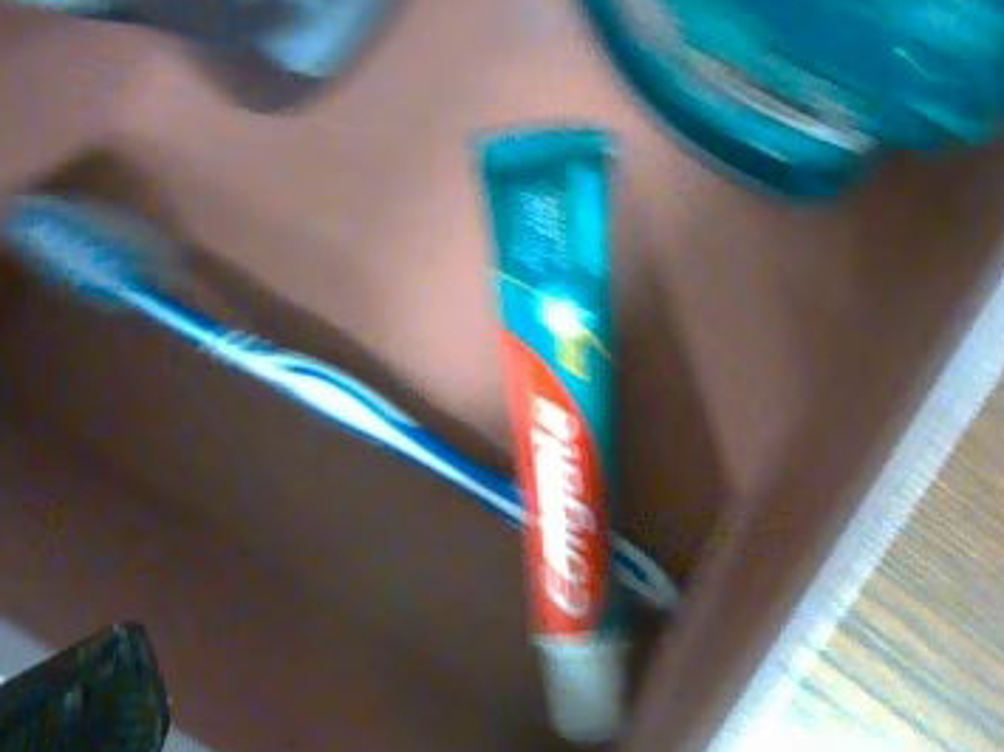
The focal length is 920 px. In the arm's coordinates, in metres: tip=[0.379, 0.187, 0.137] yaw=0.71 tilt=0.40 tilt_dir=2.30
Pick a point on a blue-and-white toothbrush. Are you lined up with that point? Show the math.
Blue-and-white toothbrush: at (86, 244)
Going straight down, the gripper lands at: (610, 469)
Offset right in the picture: about -0.127 m
Offset up in the picture: about 0.054 m
Picture right, in the arm's axes = (cos(yaw), sin(yaw)) = (cos(0.71), sin(0.71)) = (0.758, 0.652)
Picture up, in the arm's axes = (-sin(yaw), cos(yaw)) = (-0.652, 0.758)
Move = offset right * picture right + offset up * picture up = -0.127 * (0.758, 0.652) + 0.054 * (-0.652, 0.758) = (-0.131, -0.042) m
Target = tip + move = (0.379, 0.187) + (-0.131, -0.042) = (0.248, 0.145) m
Length of the move = sqrt((-0.131)^2 + (-0.042)^2) = 0.138 m
Lined up (within 0.02 m)? 0.138 >= 0.02, so no
